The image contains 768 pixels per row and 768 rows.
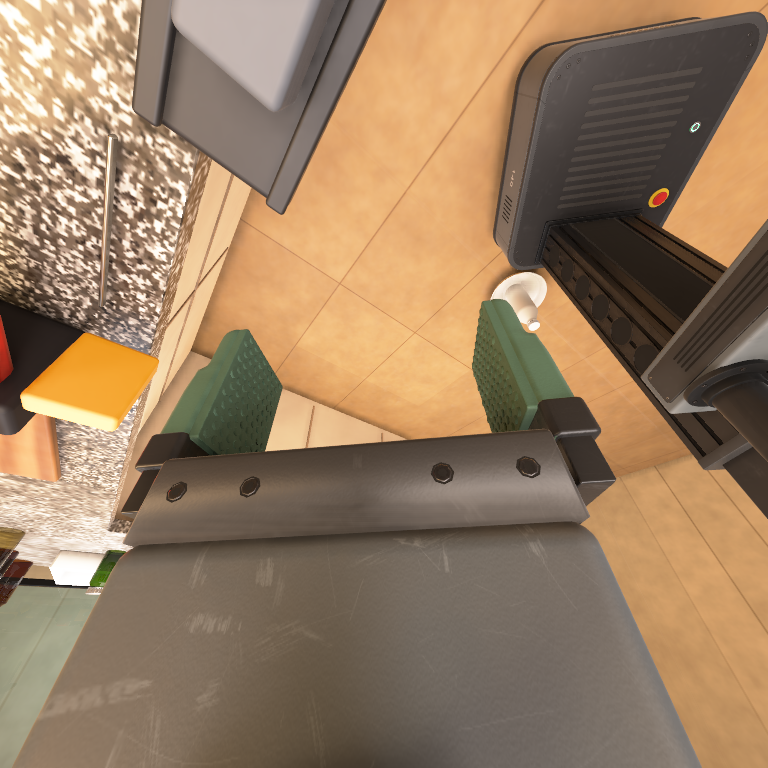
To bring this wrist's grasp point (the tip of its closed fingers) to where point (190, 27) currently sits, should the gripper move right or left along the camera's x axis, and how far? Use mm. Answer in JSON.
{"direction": "left", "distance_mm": 77}

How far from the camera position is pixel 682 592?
7.521ft

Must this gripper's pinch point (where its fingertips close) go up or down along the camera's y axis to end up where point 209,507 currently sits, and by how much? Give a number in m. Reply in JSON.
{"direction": "down", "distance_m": 0.043}

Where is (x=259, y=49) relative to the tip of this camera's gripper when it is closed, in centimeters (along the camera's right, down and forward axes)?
(-5.0, -13.6, 0.1)

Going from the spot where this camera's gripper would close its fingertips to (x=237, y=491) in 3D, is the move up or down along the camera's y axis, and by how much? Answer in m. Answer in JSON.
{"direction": "down", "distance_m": 0.040}

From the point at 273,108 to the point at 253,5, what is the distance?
0.03 m

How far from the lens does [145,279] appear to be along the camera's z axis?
297mm

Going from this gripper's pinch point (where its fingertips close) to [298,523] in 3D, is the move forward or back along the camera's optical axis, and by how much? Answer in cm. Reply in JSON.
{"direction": "back", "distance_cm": 7.1}

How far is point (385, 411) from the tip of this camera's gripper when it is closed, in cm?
188.6

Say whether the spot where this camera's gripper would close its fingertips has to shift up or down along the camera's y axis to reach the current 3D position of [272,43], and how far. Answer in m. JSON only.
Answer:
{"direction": "up", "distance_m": 0.137}

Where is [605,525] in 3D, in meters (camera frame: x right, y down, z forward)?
(2.176, 1.390, 2.838)

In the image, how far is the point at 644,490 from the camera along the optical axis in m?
2.71

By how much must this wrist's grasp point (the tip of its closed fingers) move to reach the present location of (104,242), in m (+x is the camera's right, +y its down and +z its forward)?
(-0.246, -0.113, 0.132)

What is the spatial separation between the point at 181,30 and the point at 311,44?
0.189ft

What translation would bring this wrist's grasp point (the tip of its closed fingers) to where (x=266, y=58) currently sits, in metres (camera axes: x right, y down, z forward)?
(-0.047, -0.134, 0.003)

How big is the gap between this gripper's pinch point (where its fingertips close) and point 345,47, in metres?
0.18

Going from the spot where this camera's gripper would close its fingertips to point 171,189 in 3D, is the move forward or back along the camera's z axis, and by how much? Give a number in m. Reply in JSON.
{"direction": "forward", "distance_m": 0.108}

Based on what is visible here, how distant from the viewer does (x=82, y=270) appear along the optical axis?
0.29 metres

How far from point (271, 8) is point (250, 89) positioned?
30 mm

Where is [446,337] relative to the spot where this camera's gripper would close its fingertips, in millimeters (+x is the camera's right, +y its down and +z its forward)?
(335, -229, 1388)
